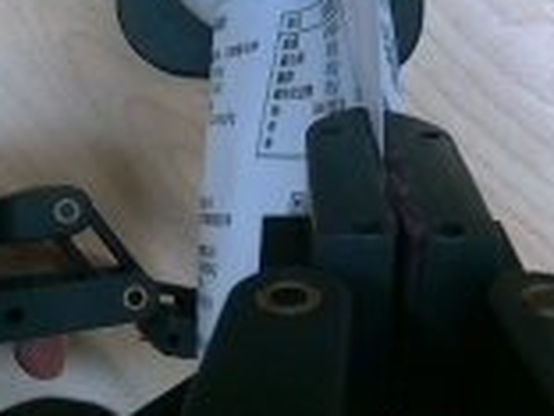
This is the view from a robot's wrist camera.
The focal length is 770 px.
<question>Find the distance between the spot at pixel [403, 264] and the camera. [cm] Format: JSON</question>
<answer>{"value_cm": 8.3}</answer>
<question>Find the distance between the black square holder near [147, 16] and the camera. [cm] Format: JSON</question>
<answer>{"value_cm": 18.1}</answer>
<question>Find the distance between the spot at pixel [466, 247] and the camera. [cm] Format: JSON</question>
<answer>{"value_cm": 8.0}</answer>
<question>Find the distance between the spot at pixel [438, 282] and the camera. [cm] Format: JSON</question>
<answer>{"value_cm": 8.1}</answer>
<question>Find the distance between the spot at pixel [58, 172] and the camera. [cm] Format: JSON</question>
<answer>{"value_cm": 26.5}</answer>
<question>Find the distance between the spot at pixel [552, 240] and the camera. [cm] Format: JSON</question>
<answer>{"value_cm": 27.4}</answer>
